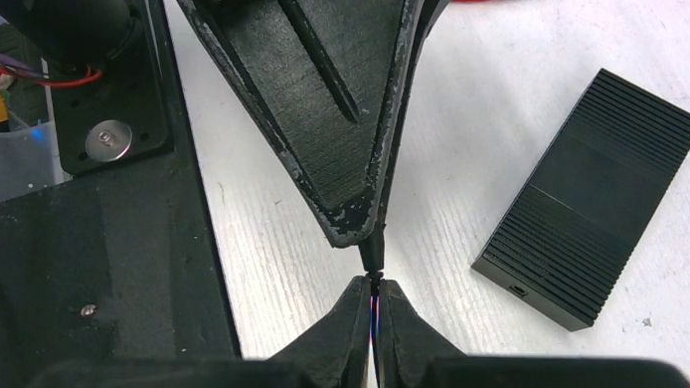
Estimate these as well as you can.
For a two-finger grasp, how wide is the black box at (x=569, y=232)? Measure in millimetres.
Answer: about 65 mm
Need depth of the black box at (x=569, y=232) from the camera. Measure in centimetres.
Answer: about 22.7 cm
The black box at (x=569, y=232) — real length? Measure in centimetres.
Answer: about 14.1 cm
